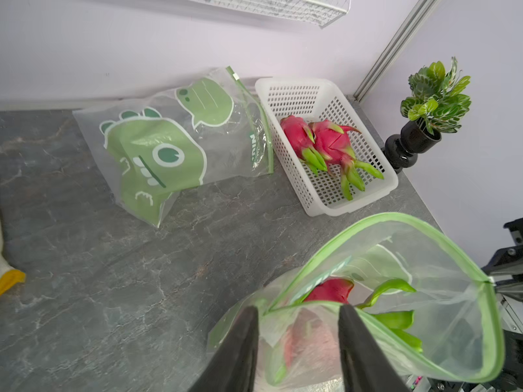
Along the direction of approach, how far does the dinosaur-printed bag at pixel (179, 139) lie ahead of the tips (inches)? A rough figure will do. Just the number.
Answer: 12
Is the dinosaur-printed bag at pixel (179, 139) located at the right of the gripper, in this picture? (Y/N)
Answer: N.
